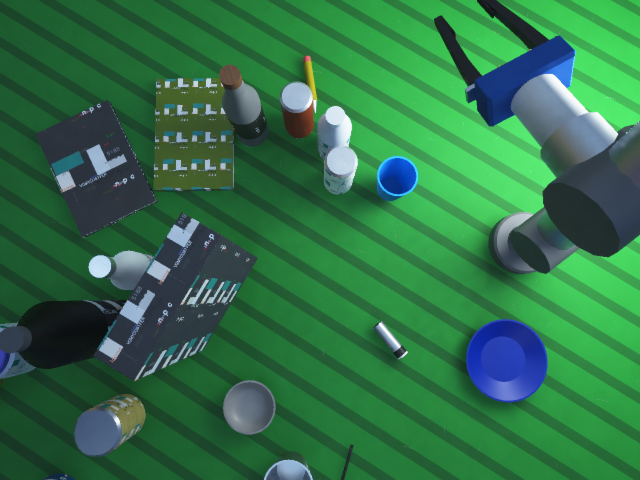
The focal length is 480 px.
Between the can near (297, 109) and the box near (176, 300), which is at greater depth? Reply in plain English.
The can, by depth.
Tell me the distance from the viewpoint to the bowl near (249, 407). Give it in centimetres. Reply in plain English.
Roughly 84.4 centimetres from the viewpoint.
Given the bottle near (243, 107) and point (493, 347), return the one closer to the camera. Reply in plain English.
The bottle near (243, 107) is nearer the lens.
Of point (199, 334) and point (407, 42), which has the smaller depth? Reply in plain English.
Looks like point (199, 334).
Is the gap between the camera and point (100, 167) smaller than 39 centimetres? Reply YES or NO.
NO
